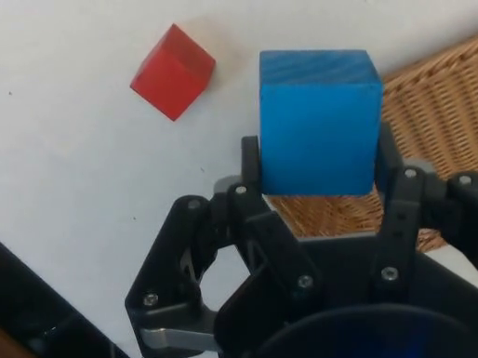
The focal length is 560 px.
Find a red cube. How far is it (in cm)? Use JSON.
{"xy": [174, 73], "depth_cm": 47.3}
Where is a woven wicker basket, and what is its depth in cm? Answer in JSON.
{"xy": [461, 109], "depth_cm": 50.6}
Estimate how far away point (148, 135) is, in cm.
57.7
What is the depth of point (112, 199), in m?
0.640
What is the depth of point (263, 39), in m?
0.496
